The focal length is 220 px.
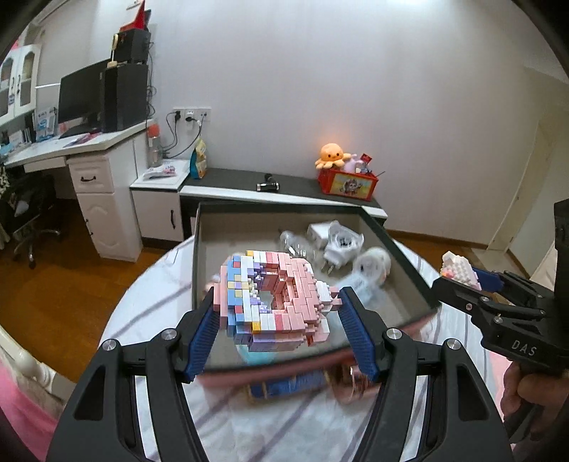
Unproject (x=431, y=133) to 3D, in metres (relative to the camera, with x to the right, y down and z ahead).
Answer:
(1.140, -0.750, 1.217)

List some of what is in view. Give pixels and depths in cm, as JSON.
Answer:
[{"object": "dark box", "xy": [395, 250], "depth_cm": 29.7}]

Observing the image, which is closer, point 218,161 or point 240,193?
point 240,193

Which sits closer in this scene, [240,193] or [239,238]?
[239,238]

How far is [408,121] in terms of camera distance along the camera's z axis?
1181 mm

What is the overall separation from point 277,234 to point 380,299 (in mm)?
189

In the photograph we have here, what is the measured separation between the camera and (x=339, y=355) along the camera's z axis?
0.172 meters

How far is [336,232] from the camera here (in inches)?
12.46

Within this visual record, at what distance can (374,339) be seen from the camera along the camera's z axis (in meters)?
0.070

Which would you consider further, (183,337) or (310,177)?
(310,177)

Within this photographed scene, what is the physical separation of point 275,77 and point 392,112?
0.785m

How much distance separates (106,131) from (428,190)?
2291mm

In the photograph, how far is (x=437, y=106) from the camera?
1082 millimetres

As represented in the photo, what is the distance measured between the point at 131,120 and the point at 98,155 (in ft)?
1.075

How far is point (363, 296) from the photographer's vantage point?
241mm

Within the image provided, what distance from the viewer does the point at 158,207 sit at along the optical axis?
105.8cm

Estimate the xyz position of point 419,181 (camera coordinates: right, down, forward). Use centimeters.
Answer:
(112.5, -42.2, 145.9)

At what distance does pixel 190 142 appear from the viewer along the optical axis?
1.205m
